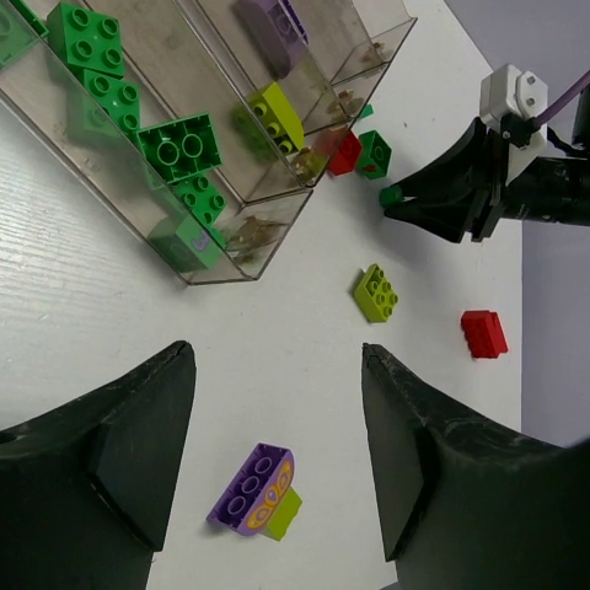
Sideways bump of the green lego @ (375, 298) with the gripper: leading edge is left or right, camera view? Right.
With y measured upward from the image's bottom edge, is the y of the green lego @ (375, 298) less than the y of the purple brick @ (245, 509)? No.
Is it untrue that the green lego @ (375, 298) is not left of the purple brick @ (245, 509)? No.
